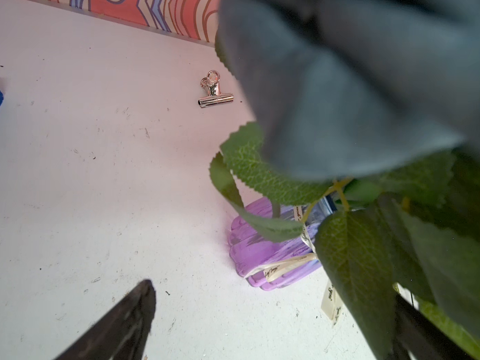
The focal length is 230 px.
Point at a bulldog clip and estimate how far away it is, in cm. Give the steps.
Location: (215, 90)
Endpoints: (210, 71), (216, 104)
Span in pixels = √((216 − 210)² + (104 − 71)²) = 34 px
Actual span ≈ 5.6 cm
Distance from the camera = focal length × actual span ÷ span in pixels = 230 × 5.6 ÷ 34 = 37.9 cm
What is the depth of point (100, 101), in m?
0.338
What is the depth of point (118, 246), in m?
0.270
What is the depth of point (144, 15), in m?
0.434
